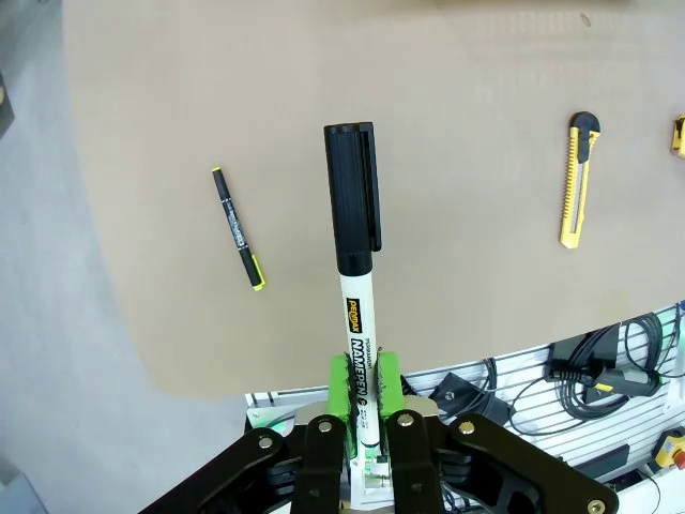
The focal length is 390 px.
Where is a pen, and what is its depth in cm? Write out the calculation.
Location: (248, 257)
Edge pixels: (214, 168), (260, 289)
Span in pixels = sqrt((260 - 214)^2 + (289 - 168)^2) = 129 px
Physical span: about 13.4 cm
Distance = focal length * physical span / span in pixels = 390 * 13.4 / 129 = 40.5 cm
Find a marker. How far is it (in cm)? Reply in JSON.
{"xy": [350, 149], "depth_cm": 10.9}
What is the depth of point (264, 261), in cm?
40.0
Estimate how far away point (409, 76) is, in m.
0.340
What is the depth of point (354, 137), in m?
0.108
